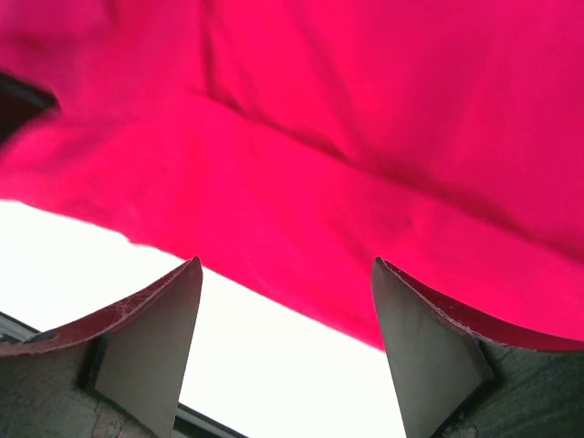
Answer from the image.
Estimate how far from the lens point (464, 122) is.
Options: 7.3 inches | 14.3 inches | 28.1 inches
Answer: 7.3 inches
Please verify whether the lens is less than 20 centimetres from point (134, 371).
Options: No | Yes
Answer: Yes
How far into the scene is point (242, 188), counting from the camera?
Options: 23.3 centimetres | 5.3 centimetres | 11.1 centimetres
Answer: 23.3 centimetres
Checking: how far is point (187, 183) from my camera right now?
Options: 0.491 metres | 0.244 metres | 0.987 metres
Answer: 0.244 metres
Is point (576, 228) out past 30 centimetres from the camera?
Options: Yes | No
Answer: No
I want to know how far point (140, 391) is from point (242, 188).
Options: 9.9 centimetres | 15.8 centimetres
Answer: 15.8 centimetres
